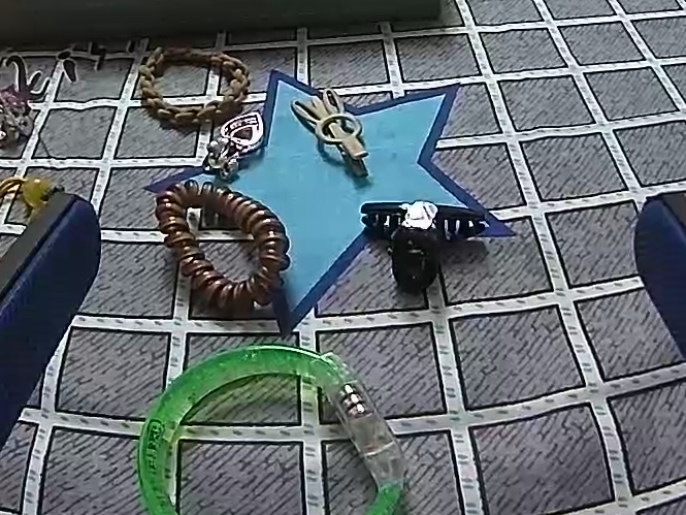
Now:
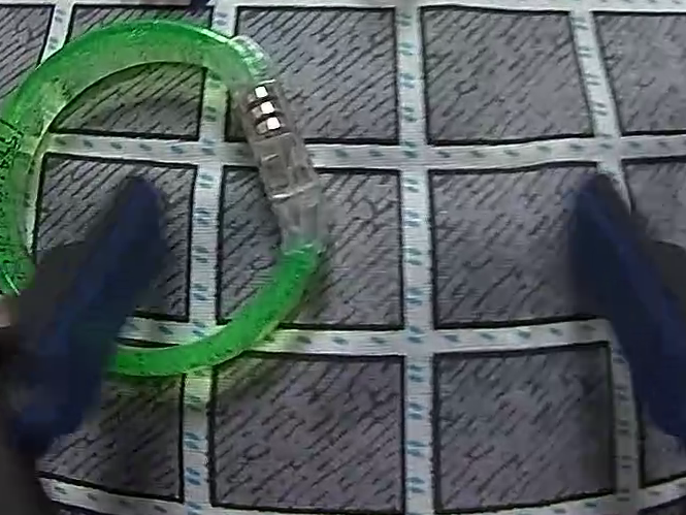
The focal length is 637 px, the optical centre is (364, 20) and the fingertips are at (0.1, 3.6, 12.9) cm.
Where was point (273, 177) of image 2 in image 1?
[363, 444]
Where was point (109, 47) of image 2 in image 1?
[226, 367]
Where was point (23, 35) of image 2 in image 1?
[147, 355]
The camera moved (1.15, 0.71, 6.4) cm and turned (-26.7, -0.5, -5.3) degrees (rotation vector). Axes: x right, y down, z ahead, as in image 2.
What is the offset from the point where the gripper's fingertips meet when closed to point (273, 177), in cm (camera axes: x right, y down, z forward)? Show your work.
Same point in image 1: (363, 444)
Lens distortion: too large to triangulate
Depth by eye ≈ 11.7 cm
Right of the camera = (x − centre x) × depth / focal length = (273 − 364) × 11.7 / 637 = -1.7 cm
Down from the camera = (y − centre y) × depth / focal length = (177 − 20) × 11.7 / 637 = 2.9 cm
From the fingertips = (right, down, depth) − fingertips = (-1.7, 2.9, 11.7) − (0.1, 3.6, 12.9) = (-1.8, -0.7, -1.2) cm
Between the fingers? yes
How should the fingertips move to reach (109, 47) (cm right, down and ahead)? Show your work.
Same point in image 1: (226, 367)
Lens distortion: large, but it has little effect on this depth
Without the rotation = (226, 367) rotated by (26.7, 0.5, 5.3) degrees = (233, 29)
Disparity in x = 233 − 109 = 124 px
Pixels from centre = 233 − 364 = -131 px
Depth = (focal length × move right − pixels from centre × move ahead) / disparity = (637 × 1.15 − (-131) × 6.4) / 124 = (732.55 − (-838.4)) / 124 = 1570.95 / 124 = 12.7 cm
Right of the camera ≈ -5.4 cm
Down from the camera ≈ 0.6 cm
From the fingertips = (right, down, depth) − fingertips = (-5.4, 0.6, 12.7) − (0.1, 3.6, 12.9) = (-5.5, -3.0, -0.2) cm
Between the fingers? no
